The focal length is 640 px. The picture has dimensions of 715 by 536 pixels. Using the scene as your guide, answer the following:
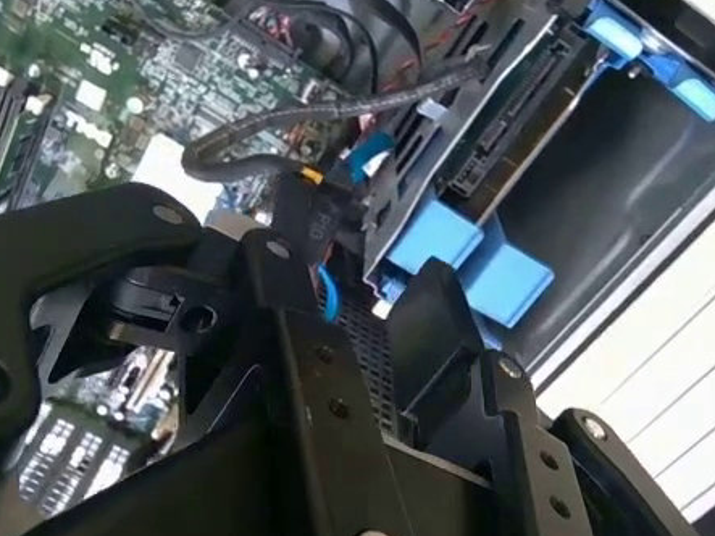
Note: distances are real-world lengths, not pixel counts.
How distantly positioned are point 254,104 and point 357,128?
5.5 cm

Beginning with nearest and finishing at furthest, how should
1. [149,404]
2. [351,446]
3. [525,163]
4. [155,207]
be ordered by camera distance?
[351,446] → [155,207] → [525,163] → [149,404]

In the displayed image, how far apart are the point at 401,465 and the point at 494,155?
0.14 meters

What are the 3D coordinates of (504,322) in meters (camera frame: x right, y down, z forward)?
(0.052, 0.019, 0.227)

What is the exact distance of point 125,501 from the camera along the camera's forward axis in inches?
2.57

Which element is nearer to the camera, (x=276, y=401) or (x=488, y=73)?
(x=276, y=401)

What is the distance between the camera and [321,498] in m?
0.07

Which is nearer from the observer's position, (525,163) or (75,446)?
(525,163)

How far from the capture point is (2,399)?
0.07 meters

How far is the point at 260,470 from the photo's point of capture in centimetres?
7.8

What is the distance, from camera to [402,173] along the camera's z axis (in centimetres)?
25.8

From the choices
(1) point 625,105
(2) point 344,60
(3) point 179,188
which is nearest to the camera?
(1) point 625,105

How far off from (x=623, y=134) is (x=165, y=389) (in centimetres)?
30.9

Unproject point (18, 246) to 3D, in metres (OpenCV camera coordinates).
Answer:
(-0.046, -0.003, 0.085)

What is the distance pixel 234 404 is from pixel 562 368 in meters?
0.15

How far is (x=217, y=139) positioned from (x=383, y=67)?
0.15 metres

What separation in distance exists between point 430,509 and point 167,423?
36.5 centimetres

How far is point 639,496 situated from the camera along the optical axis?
0.10 m

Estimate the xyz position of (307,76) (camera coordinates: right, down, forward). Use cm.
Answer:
(-2.6, -9.7, 32.4)

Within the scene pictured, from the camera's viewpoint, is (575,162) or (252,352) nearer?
(252,352)

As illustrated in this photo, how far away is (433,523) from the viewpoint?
3.26 inches

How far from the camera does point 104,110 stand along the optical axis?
1.108 feet

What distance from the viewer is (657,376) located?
417 millimetres
